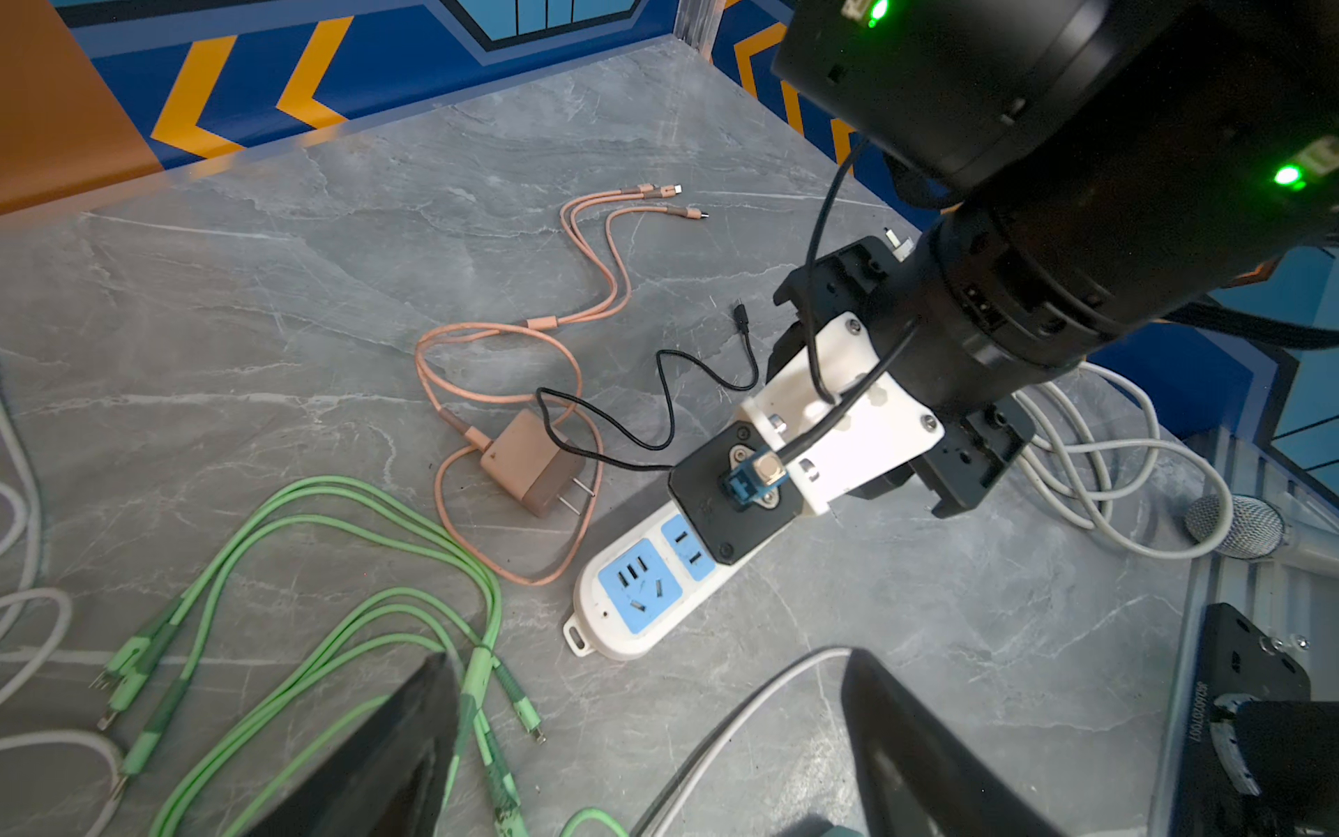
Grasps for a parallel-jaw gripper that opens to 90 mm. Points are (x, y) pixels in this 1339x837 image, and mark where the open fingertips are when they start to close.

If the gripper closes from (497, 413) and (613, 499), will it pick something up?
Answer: Yes

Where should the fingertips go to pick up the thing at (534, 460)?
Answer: [[521, 552], [571, 412]]

